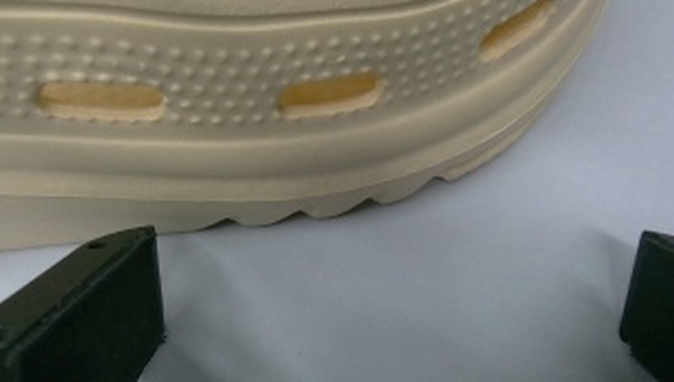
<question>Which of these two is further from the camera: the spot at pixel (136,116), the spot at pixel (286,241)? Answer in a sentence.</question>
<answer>That would be the spot at pixel (286,241).</answer>
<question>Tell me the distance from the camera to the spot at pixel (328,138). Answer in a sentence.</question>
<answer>That's 3.9 inches.</answer>
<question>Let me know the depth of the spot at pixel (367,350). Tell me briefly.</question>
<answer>4.4 inches or so.</answer>
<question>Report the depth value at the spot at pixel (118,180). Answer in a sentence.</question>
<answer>The camera is 4.0 inches from the spot at pixel (118,180).</answer>
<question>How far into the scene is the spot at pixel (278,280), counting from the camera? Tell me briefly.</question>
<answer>Approximately 4.7 inches.</answer>
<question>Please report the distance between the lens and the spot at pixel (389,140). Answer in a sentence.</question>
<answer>It's 4.0 inches away.</answer>
